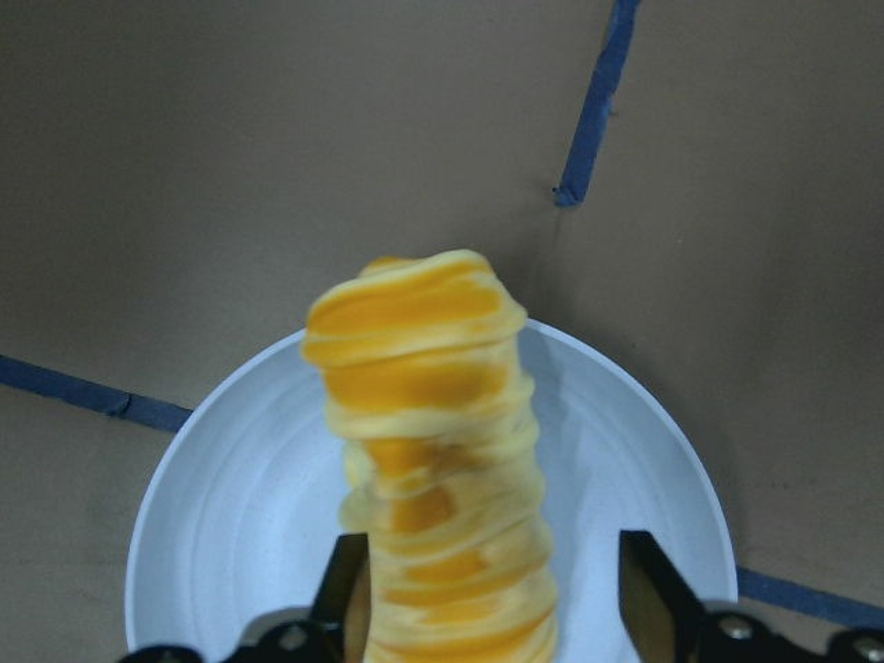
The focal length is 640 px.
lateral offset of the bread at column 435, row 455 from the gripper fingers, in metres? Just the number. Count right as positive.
-0.014

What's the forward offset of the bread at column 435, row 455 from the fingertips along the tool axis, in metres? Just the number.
0.017

